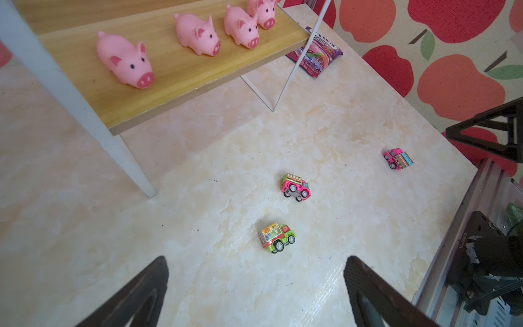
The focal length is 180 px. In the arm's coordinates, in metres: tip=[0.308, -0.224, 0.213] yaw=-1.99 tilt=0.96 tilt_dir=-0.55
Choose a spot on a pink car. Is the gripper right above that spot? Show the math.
Pink car: pixel (398, 159)
Spot straight below the gripper: (230, 263)
Offset right in the picture ≈ 0.353 m
Offset up in the picture ≈ 0.183 m
Picture right, in the arm's axes = (cos(yaw), sin(yaw)) = (cos(-1.99), sin(-1.99)) = (-0.407, -0.913)
Picture up, in the arm's axes = (-sin(yaw), cos(yaw)) = (0.913, -0.407)
Move = offset right × picture right + offset up × picture up = 0.353 × (-0.407, -0.913) + 0.183 × (0.913, -0.407) = (0.023, -0.397) m
New position = tip + move = (0.308, -0.224) + (0.023, -0.397) = (0.331, -0.621) m
Length of the move = √(0.023² + (-0.397)²) = 0.398 m
Lined up (within 0.02 m)? 0.398 ≥ 0.02, so no
